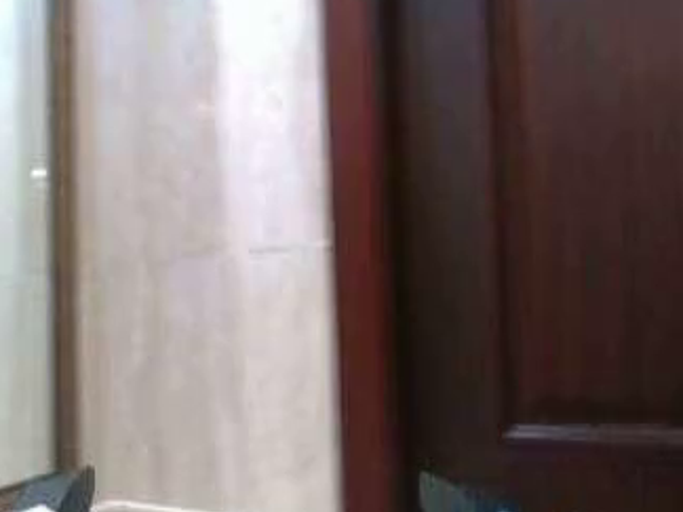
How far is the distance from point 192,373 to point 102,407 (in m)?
0.162

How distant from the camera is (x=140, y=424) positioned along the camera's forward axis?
991 mm

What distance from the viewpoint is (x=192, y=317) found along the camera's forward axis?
3.195 feet

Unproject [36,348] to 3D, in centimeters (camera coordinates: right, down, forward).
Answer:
(-49.3, 11.2, 105.1)

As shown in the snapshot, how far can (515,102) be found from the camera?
0.937 m

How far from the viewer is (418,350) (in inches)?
37.68

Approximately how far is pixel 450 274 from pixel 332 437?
0.226 meters

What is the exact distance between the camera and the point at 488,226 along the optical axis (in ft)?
3.082

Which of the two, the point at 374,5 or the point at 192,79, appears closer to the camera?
the point at 374,5

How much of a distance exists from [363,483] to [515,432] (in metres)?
0.202

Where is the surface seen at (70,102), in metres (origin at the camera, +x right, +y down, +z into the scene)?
(-0.385, -0.166, 0.929)

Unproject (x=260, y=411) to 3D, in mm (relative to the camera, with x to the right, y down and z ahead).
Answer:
(-113, 158, 932)

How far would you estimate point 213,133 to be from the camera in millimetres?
981

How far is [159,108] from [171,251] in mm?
167

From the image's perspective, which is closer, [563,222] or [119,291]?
[563,222]

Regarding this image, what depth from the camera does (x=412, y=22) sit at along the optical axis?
3.211 feet

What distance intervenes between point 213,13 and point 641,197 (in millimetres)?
589

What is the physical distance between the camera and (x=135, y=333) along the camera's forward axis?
100.1 cm

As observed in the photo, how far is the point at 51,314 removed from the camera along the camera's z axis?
2.963 feet

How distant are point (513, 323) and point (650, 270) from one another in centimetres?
15.9
